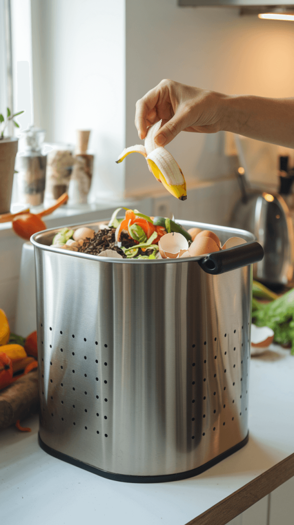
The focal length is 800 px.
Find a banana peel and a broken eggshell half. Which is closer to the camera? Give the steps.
Banana peel: pixel (160, 163), depth ≈ 100.9 cm
Broken eggshell half: pixel (260, 338), depth ≈ 140.5 cm
Depths: 100.9 < 140.5
Closer: banana peel
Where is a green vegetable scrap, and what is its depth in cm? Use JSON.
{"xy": [171, 226], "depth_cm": 109.7}
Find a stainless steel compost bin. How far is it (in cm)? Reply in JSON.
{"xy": [144, 359], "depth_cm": 98.1}
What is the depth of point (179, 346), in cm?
98.8
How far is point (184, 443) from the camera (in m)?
1.018
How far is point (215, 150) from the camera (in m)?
1.872
